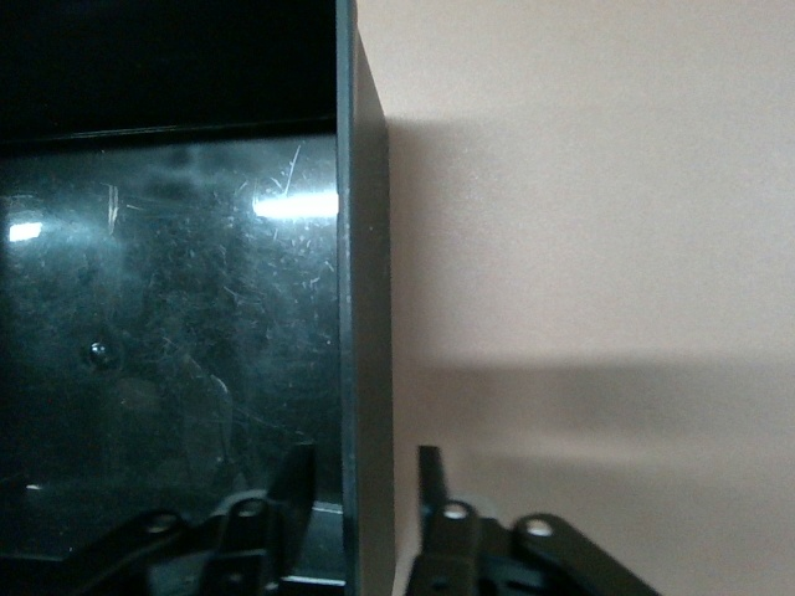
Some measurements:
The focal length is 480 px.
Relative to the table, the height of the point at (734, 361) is 0.0 centimeters.
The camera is 22.1 centimeters above the table.
